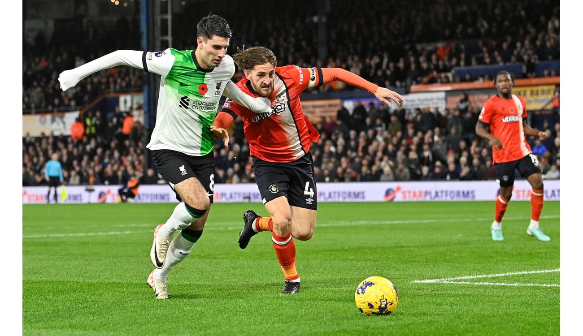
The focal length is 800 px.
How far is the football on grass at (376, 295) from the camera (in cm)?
564.1
